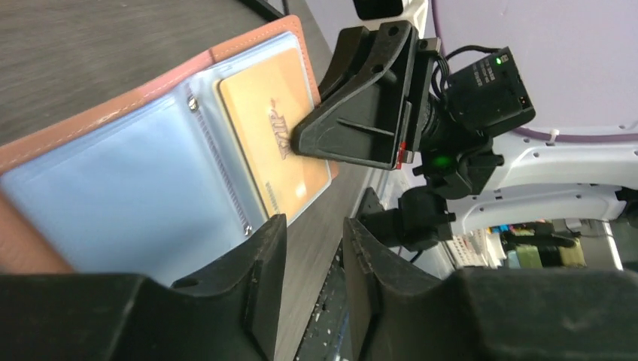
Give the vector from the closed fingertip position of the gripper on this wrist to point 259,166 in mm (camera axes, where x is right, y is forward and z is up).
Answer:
(-26, 11, 26)

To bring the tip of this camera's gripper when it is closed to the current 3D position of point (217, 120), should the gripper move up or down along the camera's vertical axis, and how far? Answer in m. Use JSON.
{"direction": "up", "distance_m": 0.044}

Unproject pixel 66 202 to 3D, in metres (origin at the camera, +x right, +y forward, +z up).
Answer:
(-0.078, 0.100, -0.007)

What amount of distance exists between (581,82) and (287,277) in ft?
2.079

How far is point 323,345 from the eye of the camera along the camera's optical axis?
0.390 m

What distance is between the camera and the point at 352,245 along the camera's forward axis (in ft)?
0.341

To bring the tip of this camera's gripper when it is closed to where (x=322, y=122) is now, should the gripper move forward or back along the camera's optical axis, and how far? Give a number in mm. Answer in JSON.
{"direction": "forward", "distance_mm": 34}

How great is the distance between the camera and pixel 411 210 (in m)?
0.480

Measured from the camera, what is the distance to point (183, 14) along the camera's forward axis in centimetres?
34.9

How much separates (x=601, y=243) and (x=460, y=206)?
700 mm

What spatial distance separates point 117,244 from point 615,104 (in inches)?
31.58

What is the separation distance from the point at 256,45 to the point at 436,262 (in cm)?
72.7

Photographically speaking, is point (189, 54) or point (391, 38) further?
point (189, 54)

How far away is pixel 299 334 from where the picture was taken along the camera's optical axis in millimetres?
363

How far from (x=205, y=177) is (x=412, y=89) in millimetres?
163

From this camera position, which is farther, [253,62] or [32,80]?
[32,80]

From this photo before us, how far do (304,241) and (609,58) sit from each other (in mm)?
617

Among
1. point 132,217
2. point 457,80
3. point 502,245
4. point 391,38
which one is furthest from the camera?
point 502,245

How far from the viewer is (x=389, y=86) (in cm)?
22.2

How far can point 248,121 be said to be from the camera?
15.0cm

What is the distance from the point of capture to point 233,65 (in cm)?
14.0

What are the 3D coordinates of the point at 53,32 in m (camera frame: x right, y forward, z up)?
(-0.195, 0.236, 0.109)

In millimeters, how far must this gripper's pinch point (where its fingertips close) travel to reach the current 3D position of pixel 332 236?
332

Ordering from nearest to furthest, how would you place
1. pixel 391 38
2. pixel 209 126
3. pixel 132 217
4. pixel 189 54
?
pixel 132 217
pixel 209 126
pixel 391 38
pixel 189 54

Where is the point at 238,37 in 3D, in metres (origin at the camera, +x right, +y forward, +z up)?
(-0.037, 0.147, 0.065)

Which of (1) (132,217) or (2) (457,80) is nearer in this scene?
(1) (132,217)

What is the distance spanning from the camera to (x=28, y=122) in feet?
0.685
